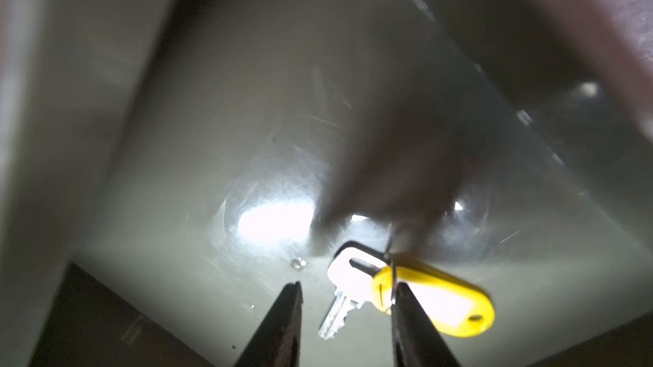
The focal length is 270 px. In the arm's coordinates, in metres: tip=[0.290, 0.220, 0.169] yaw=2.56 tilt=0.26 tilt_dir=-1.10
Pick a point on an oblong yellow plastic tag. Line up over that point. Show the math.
Oblong yellow plastic tag: pixel (431, 298)
Where the gripper would land: (350, 276)
Gap right in the image ≈ 0.031 m
Gap up in the image ≈ -0.004 m
Image right, in the arm's axes = (cos(yaw), sin(yaw)) = (cos(2.56), sin(2.56)) = (-0.836, 0.549)
Image up, in the arm's axes = (-sin(yaw), cos(yaw)) = (-0.549, -0.836)
Move = gap right * image right + gap up * image up = 0.031 * (-0.836, 0.549) + (-0.004) * (-0.549, -0.836) = (-0.024, 0.020) m
Goal = tip + move = (0.290, 0.220) + (-0.024, 0.020) = (0.266, 0.240) m
Length of the move = sqrt((-0.024)^2 + 0.020^2) = 0.031 m
Lined up to begin with (within 0.02 m)? 0.031 >= 0.02, so no
